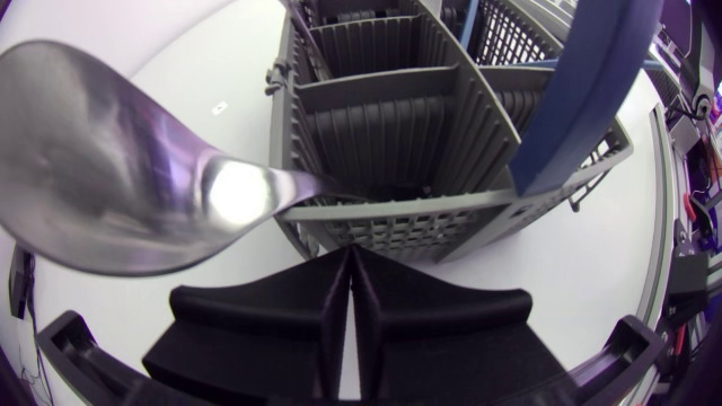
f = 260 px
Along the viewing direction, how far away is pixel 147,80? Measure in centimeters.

57.1 cm

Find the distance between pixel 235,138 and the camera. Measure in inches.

17.5 in

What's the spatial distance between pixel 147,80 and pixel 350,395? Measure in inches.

36.2 in

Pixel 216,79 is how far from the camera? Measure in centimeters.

51.7 cm

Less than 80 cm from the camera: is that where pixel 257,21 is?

Yep

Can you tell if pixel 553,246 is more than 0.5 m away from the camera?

Nope

